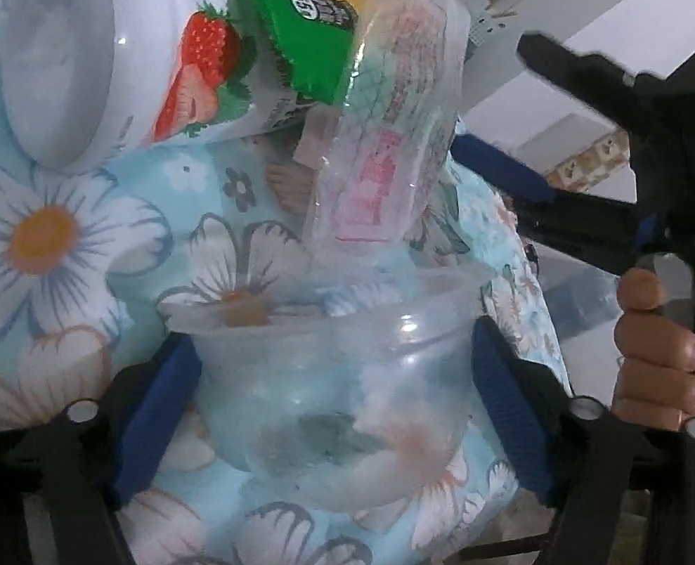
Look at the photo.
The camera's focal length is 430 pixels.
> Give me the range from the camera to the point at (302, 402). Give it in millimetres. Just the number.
103
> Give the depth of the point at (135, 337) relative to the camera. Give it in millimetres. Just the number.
109
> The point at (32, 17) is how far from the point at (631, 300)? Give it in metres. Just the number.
0.254
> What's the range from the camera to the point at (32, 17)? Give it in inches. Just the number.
3.0
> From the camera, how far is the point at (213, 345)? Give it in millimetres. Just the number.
104
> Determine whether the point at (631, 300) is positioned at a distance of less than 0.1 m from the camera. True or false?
False
